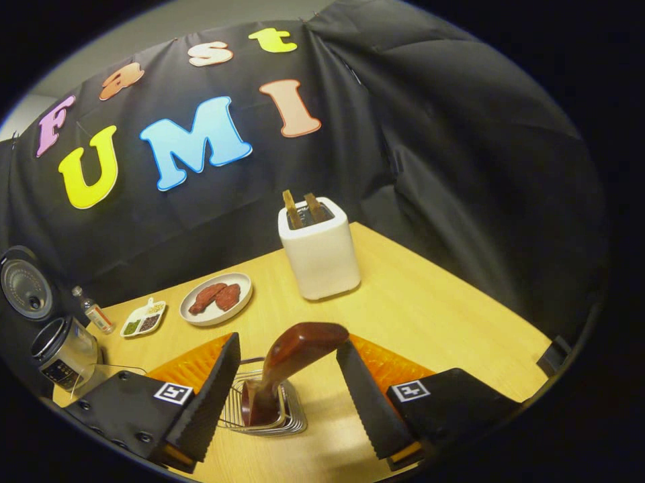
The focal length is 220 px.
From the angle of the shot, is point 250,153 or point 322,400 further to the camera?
point 250,153

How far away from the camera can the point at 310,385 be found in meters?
0.23

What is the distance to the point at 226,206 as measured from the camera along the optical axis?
2.303 feet

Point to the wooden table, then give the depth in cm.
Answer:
(426, 314), 30.0 cm

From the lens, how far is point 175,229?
64.5 centimetres

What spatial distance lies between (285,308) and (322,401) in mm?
235

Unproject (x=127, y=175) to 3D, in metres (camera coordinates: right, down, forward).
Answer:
(-0.684, -0.286, 0.505)

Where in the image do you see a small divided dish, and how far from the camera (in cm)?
(142,318), 42.2 cm

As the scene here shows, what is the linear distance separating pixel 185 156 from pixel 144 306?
0.61 m

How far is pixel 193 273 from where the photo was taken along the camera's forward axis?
712mm

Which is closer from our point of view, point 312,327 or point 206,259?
point 312,327

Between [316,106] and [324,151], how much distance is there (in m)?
0.24

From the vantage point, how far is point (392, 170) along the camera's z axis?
82.8 centimetres

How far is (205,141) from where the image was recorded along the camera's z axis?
605 millimetres

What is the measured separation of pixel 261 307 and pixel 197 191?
0.52 meters

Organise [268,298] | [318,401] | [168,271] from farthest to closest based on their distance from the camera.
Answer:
1. [168,271]
2. [268,298]
3. [318,401]

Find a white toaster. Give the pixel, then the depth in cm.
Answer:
(320,251), 34.8 cm

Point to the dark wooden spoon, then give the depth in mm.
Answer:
[295, 352], 94 mm

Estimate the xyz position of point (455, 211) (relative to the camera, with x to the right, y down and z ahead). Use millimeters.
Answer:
(449, -112, 619)

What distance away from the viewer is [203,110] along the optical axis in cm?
56.2

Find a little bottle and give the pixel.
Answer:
(94, 312)

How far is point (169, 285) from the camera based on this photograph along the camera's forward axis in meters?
0.68

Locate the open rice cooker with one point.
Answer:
(60, 349)
